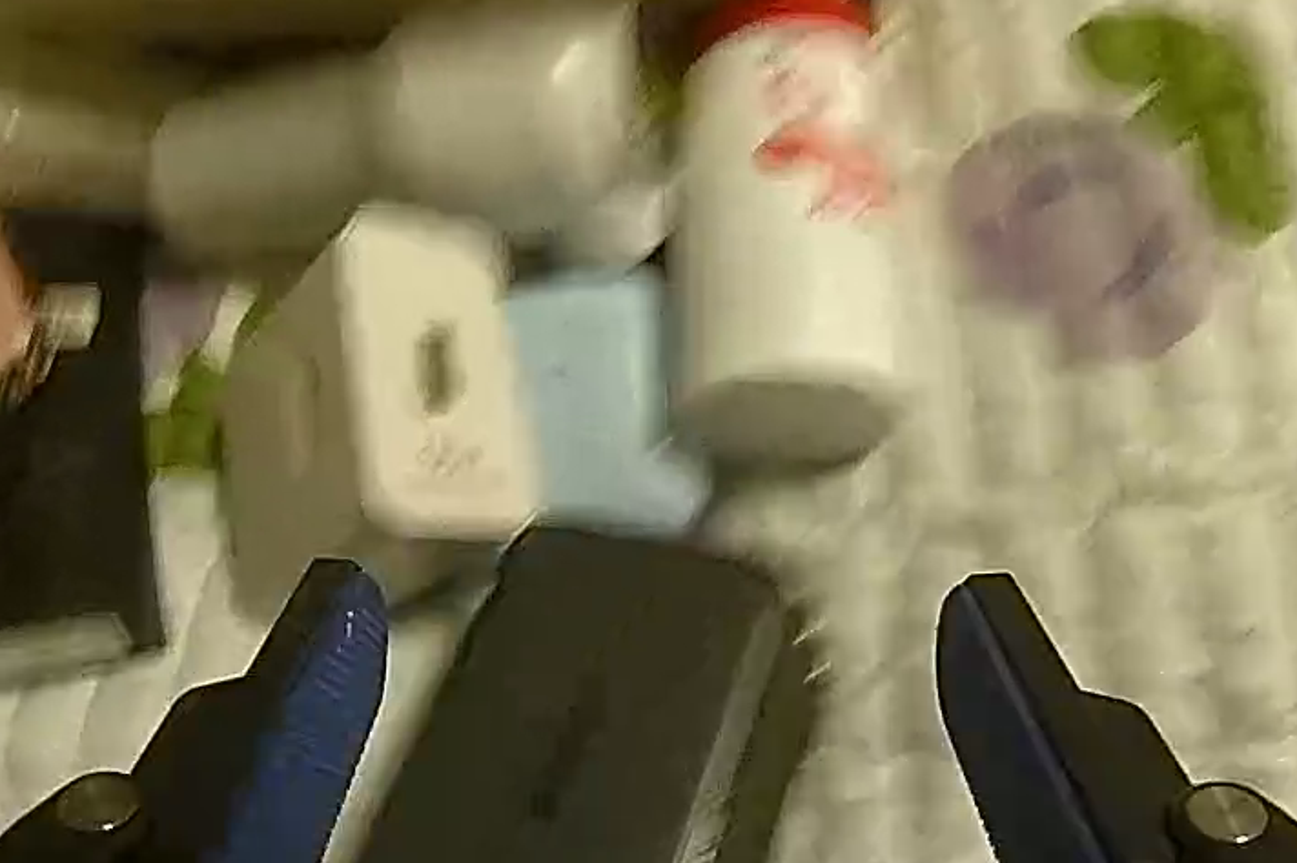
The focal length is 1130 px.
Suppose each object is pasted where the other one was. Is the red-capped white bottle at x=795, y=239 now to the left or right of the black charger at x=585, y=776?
Left
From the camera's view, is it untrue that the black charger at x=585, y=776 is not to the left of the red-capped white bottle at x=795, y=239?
Yes
